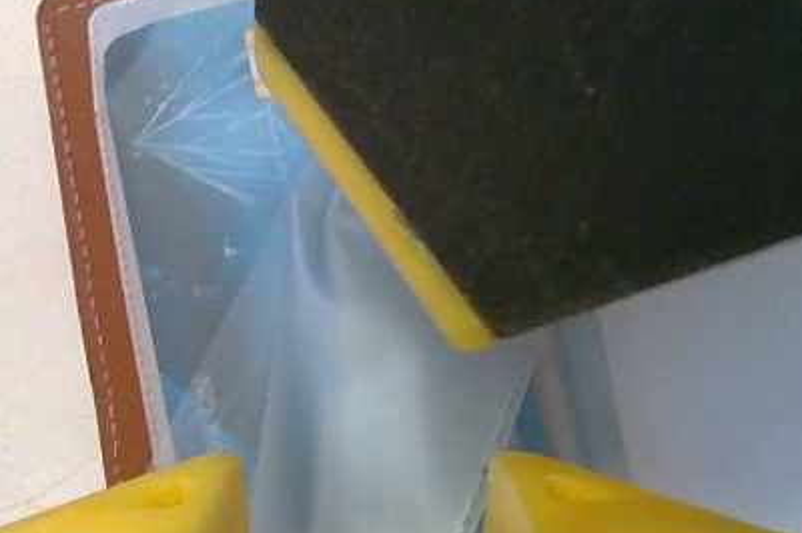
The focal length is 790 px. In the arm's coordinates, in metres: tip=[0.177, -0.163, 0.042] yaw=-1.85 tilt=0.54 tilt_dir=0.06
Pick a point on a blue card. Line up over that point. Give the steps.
Blue card: at (181, 161)
Going straight down, the gripper lands at: (405, 430)
Error right in the image: about -0.037 m
Error up in the image: about 0.045 m
Image right, in the arm's axes = (cos(yaw), sin(yaw)) = (cos(-1.85), sin(-1.85)) = (-0.276, -0.961)
Image up, in the arm's axes = (-sin(yaw), cos(yaw)) = (0.961, -0.276)
Move = error right * image right + error up * image up = -0.037 * (-0.276, -0.961) + 0.045 * (0.961, -0.276) = (0.053, 0.023) m
Goal = tip + move = (0.177, -0.163) + (0.053, 0.023) = (0.230, -0.140) m
Length of the move = sqrt(0.053^2 + 0.023^2) = 0.058 m
Lined up before the move (within 0.02 m)? 0.058 >= 0.02, so no
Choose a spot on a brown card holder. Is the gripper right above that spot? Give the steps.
Brown card holder: at (83, 221)
Going straight down, the gripper lands at: (405, 430)
Error right in the image: about -0.056 m
Error up in the image: about 0.035 m
Image right, in the arm's axes = (cos(yaw), sin(yaw)) = (cos(-1.85), sin(-1.85)) = (-0.276, -0.961)
Image up, in the arm's axes = (-sin(yaw), cos(yaw)) = (0.961, -0.276)
Move = error right * image right + error up * image up = -0.056 * (-0.276, -0.961) + 0.035 * (0.961, -0.276) = (0.049, 0.044) m
Goal = tip + move = (0.177, -0.163) + (0.049, 0.044) = (0.226, -0.119) m
Length of the move = sqrt(0.049^2 + 0.044^2) = 0.066 m
Lined up (within 0.02 m)? 0.066 >= 0.02, so no
